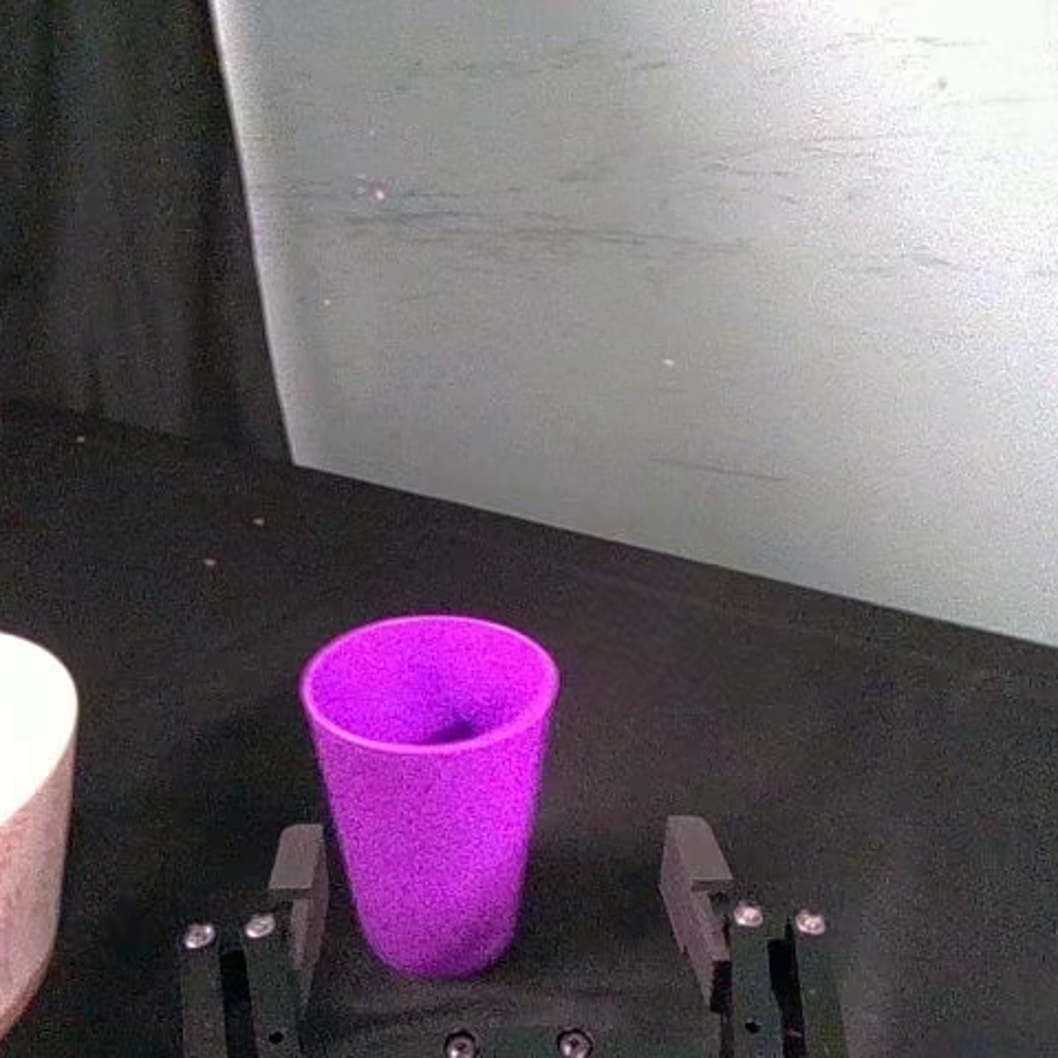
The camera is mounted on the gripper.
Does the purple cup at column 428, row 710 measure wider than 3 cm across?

yes

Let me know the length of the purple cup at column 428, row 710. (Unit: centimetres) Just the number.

9.7

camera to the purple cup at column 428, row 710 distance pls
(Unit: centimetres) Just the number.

26.0

